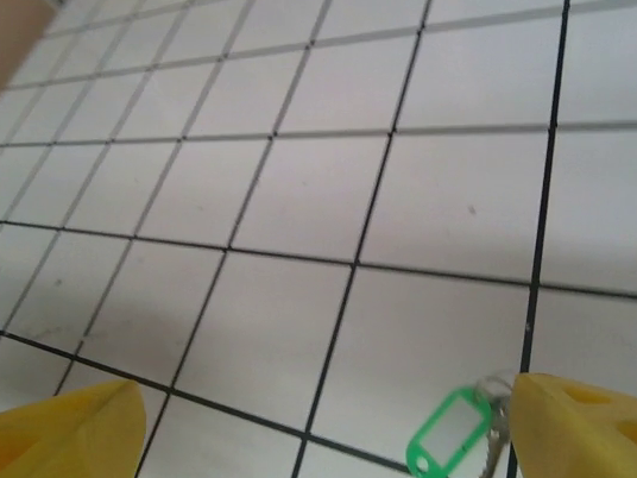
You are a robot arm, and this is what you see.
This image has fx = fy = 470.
- If only the left half of the picture were kept, would the green tag at pixel (461,420) be cropped out?
= yes
- Measuring the green tag at pixel (461,420)'s sideways offset from the gripper along the camera's right-to-left axis, is it positive or negative?
= negative
